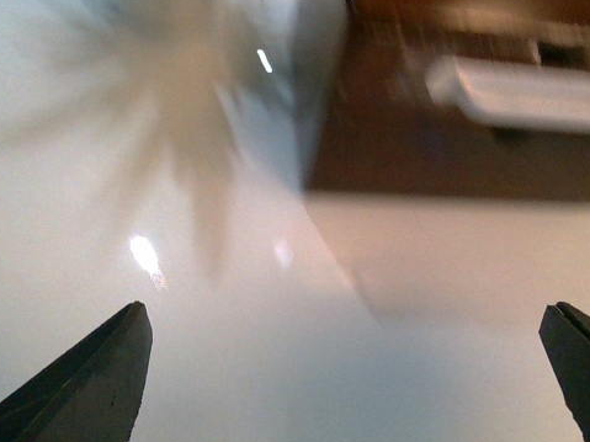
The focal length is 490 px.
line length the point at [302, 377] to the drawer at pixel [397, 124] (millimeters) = 221
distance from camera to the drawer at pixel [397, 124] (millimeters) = 412
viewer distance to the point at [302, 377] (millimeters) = 390
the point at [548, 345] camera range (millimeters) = 102
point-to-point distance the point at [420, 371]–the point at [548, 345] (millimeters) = 326
